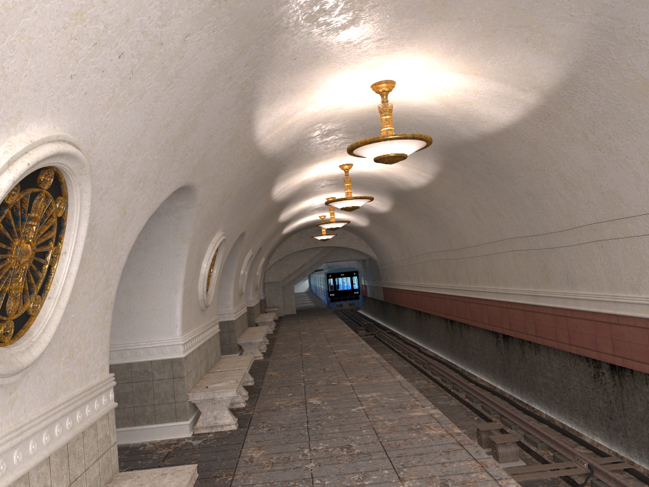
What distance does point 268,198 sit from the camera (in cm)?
1114

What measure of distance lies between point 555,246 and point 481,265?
3625mm

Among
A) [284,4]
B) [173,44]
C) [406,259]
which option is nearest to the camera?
[173,44]

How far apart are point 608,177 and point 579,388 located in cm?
375

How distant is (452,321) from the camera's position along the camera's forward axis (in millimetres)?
15520

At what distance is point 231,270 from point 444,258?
5.69 m

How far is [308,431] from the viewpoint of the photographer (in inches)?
263

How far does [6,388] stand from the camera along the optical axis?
2759 mm

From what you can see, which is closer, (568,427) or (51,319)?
(51,319)

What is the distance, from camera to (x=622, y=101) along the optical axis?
5372 mm

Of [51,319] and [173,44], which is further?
[173,44]

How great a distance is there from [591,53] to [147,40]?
3935 millimetres

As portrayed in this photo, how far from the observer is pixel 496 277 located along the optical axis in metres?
11.4

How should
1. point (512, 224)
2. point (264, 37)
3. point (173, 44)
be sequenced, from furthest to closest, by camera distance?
point (512, 224), point (264, 37), point (173, 44)

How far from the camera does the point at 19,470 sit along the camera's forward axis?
9.24ft

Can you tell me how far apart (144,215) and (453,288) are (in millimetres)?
11206

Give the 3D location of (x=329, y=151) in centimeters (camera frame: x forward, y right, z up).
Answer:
(981, 8, 161)

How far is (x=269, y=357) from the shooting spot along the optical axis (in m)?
13.2

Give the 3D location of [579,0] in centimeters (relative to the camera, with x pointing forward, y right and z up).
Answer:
(440, 200, 190)

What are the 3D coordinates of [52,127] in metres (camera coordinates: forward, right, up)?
(2.64, -1.28, 0.54)

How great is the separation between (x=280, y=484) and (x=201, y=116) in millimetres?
3289

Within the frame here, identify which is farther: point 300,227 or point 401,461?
point 300,227

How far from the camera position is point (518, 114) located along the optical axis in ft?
22.3
